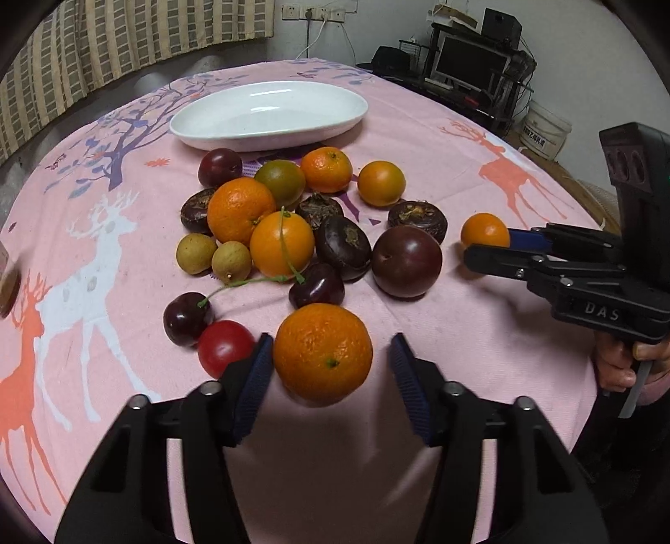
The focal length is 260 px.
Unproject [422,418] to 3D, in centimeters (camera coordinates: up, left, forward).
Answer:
(-4.3, -2.8, 6.6)

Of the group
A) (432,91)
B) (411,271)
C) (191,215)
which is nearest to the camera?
(411,271)

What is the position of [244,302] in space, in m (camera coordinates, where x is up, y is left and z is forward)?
(-0.015, 0.050, 0.142)

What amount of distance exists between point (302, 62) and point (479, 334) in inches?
32.05

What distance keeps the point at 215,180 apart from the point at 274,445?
0.626ft

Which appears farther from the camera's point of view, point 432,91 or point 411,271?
point 432,91

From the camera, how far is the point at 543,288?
0.321ft

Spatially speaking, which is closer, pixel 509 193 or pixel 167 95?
pixel 509 193

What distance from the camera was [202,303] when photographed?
117 mm

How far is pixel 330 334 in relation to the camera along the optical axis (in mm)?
99

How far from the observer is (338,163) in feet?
0.623

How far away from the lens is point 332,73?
48.0cm

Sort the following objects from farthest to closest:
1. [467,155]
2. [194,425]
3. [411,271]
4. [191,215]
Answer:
[467,155]
[191,215]
[411,271]
[194,425]

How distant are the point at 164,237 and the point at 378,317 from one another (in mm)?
168

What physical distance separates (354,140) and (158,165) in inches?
8.96

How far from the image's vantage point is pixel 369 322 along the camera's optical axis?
0.457 ft

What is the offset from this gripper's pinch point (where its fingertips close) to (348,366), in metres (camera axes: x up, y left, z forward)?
(-0.001, -0.007, -0.033)

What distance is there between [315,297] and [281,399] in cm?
5.4

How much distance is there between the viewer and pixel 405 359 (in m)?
0.093

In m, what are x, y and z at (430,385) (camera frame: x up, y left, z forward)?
(-0.037, -0.033, 0.076)

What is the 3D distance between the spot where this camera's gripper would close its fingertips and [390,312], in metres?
0.039

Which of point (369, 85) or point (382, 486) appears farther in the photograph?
point (369, 85)

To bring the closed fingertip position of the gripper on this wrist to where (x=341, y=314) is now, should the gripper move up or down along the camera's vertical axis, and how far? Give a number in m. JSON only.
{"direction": "up", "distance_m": 0.019}

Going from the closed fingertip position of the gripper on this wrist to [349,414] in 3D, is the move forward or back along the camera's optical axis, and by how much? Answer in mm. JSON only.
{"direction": "back", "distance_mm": 20}

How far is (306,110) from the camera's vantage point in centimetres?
31.7

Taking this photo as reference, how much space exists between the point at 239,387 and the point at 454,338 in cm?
11.8

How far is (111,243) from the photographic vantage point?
0.529 ft
